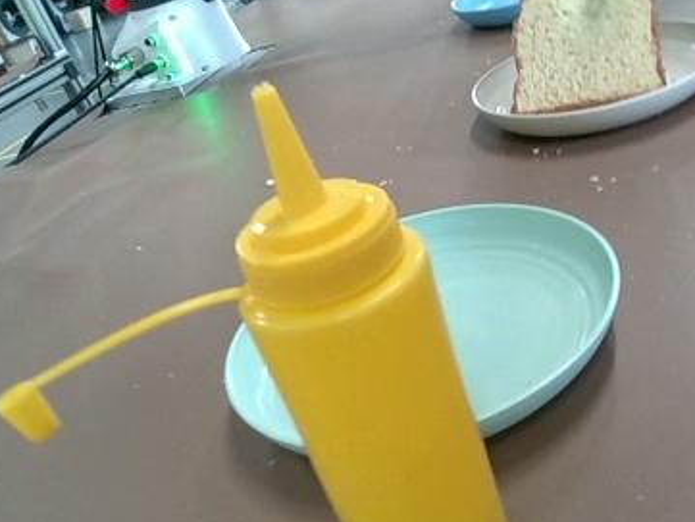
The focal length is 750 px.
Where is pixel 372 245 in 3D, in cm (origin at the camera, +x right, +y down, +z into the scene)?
(0.6, -0.3, 16.4)

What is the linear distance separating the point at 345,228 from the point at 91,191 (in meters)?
0.714

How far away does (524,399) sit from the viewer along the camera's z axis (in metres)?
0.278

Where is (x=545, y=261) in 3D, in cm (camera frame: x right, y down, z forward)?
(10.5, 0.0, 38.9)

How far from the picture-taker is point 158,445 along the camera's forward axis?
1.260ft

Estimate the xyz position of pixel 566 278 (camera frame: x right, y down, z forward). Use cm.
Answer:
(11.1, 0.9, 36.8)

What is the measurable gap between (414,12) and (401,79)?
0.320 metres

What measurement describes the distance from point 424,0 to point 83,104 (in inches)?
20.61

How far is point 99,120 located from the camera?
114.1 cm

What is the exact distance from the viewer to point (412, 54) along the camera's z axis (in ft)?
2.935

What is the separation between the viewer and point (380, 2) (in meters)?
1.235

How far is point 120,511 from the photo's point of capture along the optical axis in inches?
13.71

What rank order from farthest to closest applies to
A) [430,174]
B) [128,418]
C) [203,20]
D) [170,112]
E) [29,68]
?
[29,68] > [203,20] > [170,112] > [430,174] > [128,418]

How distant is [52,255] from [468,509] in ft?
1.881

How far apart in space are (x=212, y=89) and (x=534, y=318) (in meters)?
0.814

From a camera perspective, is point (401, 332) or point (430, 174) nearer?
point (401, 332)

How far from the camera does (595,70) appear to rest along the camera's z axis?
561 millimetres

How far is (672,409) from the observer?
0.284 metres

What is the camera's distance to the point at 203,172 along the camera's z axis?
75.5 centimetres

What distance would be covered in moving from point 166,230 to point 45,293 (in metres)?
0.107

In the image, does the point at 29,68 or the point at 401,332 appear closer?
the point at 401,332

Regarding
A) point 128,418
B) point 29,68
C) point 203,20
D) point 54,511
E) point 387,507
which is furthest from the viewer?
point 29,68

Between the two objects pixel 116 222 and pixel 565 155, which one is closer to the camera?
pixel 565 155
